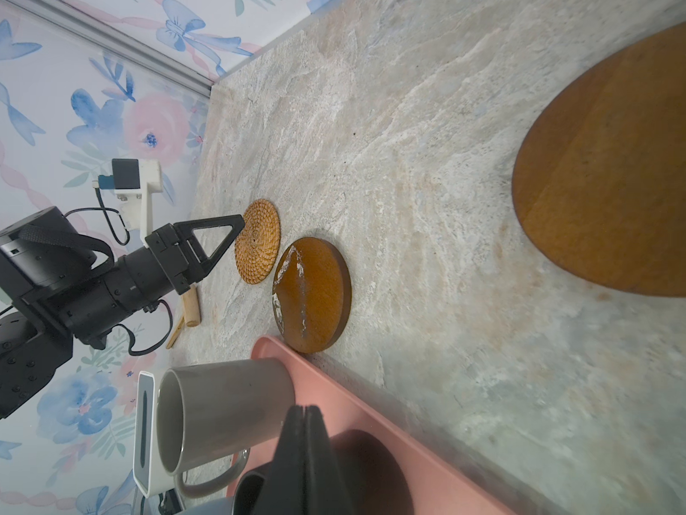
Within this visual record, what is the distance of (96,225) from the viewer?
516 millimetres

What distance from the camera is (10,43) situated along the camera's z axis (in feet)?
1.297

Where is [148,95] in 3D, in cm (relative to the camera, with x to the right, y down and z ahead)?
(-40.2, -31.5, 54.5)

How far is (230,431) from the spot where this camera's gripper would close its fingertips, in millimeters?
188

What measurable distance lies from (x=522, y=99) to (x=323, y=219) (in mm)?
176

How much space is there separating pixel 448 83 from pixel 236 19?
36.5cm

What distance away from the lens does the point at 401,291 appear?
230mm

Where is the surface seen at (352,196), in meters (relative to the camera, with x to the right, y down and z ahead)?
(0.007, -0.053, 0.275)

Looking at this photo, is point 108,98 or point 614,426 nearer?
point 614,426

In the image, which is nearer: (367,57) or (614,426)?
(614,426)

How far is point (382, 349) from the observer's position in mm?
236

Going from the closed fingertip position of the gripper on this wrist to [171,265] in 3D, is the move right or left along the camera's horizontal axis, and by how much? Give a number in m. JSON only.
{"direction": "left", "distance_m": 0.162}

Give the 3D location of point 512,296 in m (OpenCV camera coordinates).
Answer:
(0.097, 0.021, 0.184)

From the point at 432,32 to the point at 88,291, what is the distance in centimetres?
38.0

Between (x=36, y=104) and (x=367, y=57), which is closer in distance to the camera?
(x=367, y=57)

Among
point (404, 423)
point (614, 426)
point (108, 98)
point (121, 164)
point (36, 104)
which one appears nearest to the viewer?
point (614, 426)

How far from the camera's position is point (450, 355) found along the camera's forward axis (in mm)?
202

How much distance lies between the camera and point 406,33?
25.3cm

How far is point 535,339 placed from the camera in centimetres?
17.4

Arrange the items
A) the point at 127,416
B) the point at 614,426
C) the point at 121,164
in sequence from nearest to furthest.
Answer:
the point at 614,426 → the point at 121,164 → the point at 127,416

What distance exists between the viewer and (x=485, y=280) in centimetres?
19.4

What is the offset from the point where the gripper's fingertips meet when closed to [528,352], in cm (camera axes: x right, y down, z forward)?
(11.5, -0.1, 8.2)

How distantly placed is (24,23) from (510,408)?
0.789 metres

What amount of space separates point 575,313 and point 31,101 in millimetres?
752

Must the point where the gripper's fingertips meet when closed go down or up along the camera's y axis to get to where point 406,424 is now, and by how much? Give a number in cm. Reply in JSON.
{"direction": "down", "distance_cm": 6.2}

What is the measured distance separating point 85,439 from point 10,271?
573mm

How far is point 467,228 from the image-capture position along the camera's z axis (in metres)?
0.204
